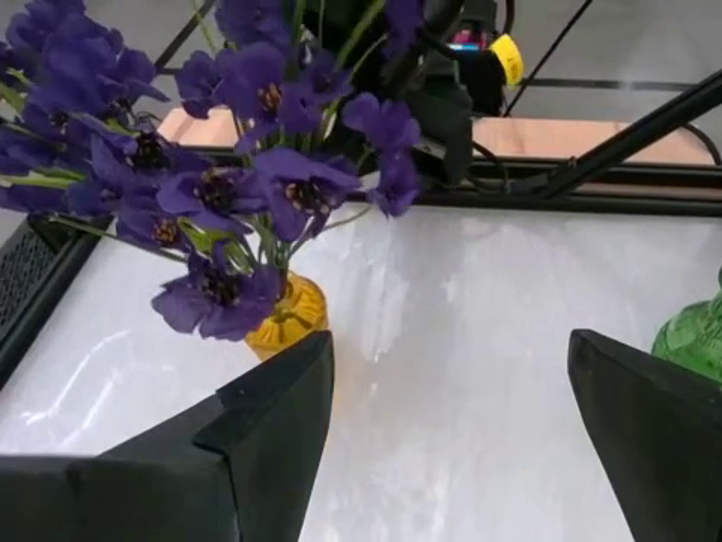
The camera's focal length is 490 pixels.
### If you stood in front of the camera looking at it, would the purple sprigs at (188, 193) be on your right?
Yes.

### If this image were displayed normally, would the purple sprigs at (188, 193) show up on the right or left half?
Left.

